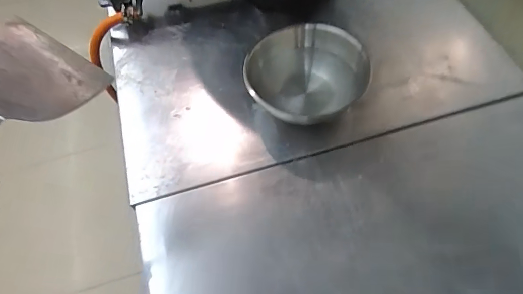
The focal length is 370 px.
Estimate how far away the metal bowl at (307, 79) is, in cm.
59.2
